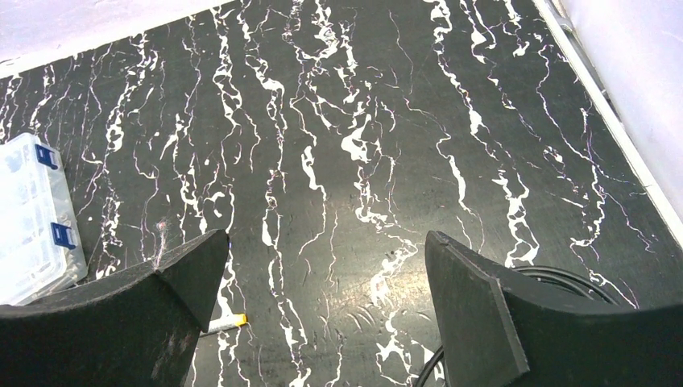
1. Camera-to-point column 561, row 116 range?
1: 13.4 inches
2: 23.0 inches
1
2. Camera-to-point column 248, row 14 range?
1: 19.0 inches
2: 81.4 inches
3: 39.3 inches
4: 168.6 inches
1
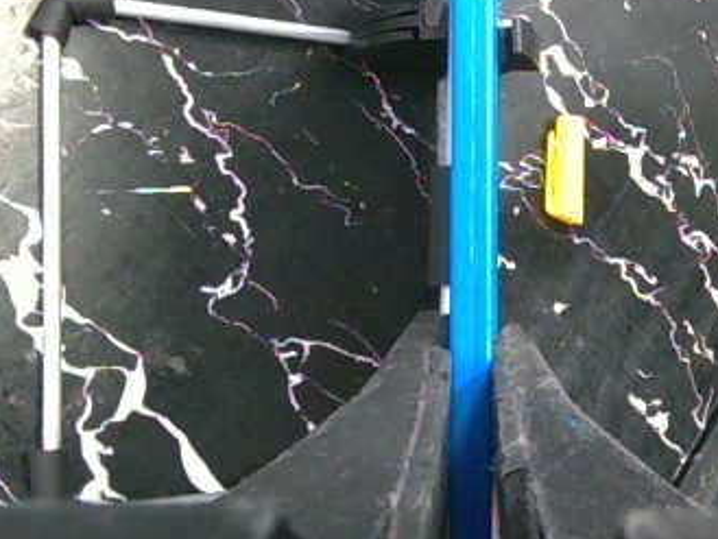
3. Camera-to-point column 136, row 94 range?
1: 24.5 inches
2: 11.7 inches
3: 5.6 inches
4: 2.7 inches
2
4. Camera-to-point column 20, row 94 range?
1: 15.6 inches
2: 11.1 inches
2
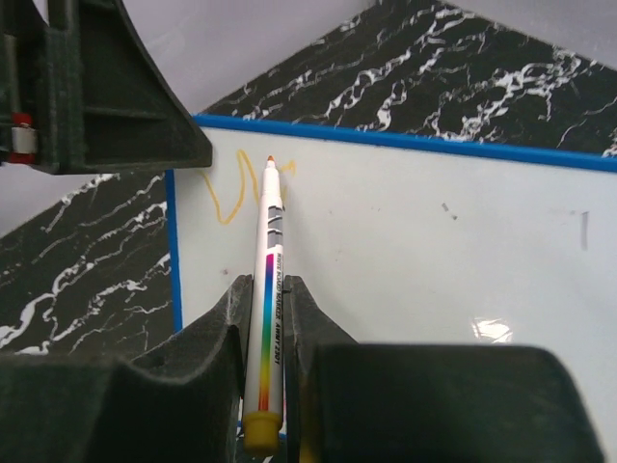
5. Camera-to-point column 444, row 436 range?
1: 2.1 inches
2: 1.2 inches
2
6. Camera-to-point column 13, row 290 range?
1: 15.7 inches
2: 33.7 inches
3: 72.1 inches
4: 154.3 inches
1
